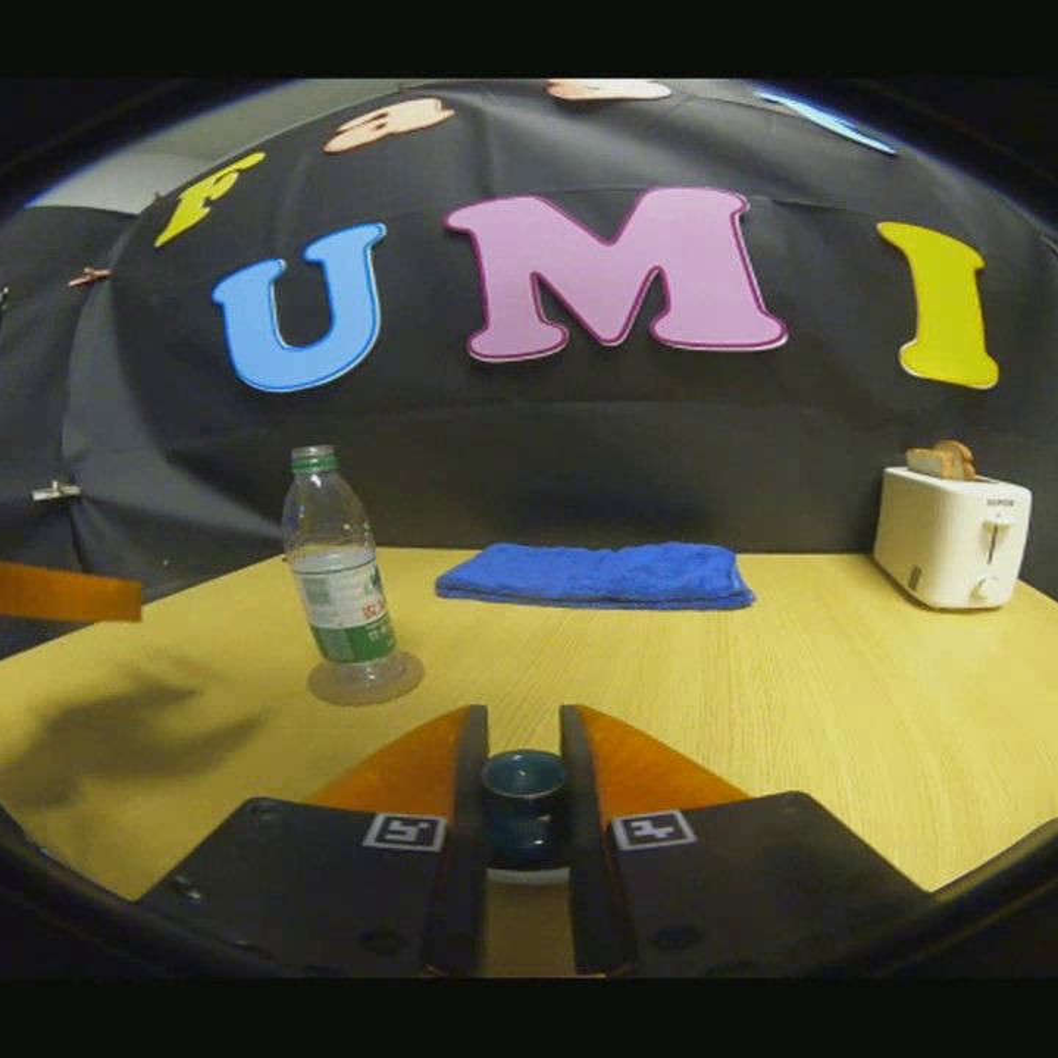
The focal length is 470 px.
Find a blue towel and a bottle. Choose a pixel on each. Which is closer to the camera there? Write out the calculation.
Blue towel: at (657, 575), depth ≈ 51.7 cm
Bottle: at (363, 673), depth ≈ 34.6 cm
Comparison: 34.6 < 51.7
Answer: bottle
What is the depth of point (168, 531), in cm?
77.6
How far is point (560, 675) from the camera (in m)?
0.361
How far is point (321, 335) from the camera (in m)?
0.593
